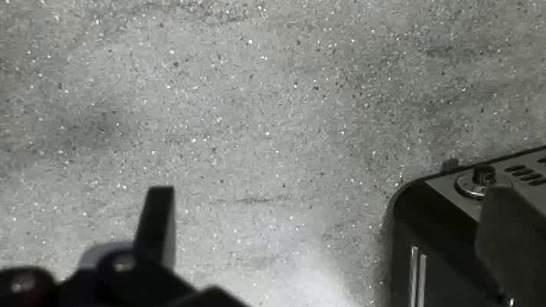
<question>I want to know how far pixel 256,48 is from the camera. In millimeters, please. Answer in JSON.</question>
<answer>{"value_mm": 471}</answer>
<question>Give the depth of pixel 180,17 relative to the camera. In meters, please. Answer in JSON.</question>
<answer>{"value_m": 0.438}</answer>
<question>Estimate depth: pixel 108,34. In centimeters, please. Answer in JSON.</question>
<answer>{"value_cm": 42.3}</answer>
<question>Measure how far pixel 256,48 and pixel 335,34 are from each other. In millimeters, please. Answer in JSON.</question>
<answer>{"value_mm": 73}</answer>
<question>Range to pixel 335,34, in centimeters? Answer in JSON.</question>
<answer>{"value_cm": 49.4}</answer>
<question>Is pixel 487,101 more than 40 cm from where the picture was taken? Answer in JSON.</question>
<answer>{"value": true}</answer>
